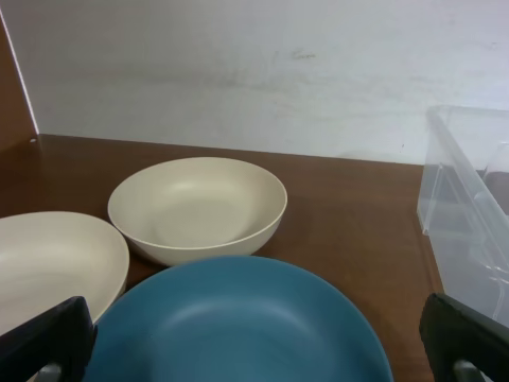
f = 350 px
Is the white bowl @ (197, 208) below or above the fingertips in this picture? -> Above.
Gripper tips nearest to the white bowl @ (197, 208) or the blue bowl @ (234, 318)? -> The blue bowl.
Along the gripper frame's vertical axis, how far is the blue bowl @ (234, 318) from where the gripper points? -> Down by 15.4 cm.
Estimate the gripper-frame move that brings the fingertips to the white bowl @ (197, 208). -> Left by 8.4 cm; down by 14.8 cm; forward by 32.9 cm.
